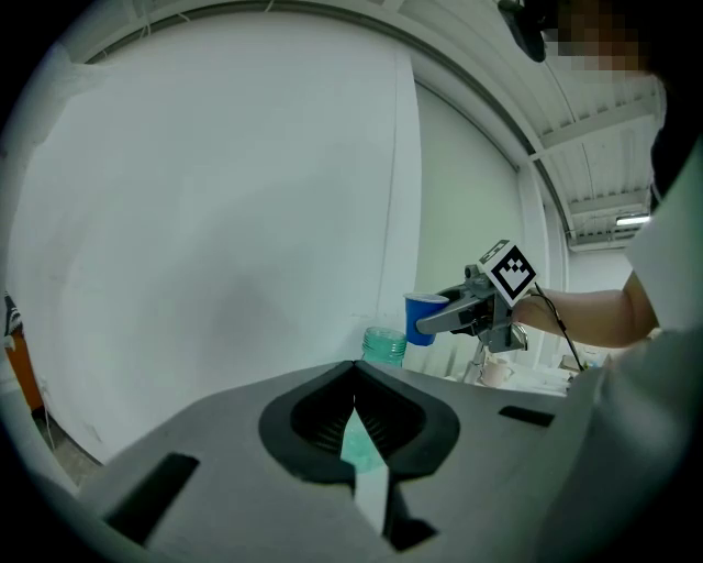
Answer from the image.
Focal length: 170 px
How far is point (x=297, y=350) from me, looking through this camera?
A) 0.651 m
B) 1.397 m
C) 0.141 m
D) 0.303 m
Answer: D
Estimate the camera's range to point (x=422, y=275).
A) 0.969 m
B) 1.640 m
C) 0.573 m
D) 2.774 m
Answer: C
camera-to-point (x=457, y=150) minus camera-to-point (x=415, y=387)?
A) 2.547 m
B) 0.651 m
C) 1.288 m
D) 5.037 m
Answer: B
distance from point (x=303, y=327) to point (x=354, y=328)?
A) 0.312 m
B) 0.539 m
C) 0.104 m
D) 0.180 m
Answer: C
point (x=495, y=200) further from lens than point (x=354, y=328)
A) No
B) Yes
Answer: B
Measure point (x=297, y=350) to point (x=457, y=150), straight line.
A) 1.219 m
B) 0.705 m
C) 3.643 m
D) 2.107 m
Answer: A
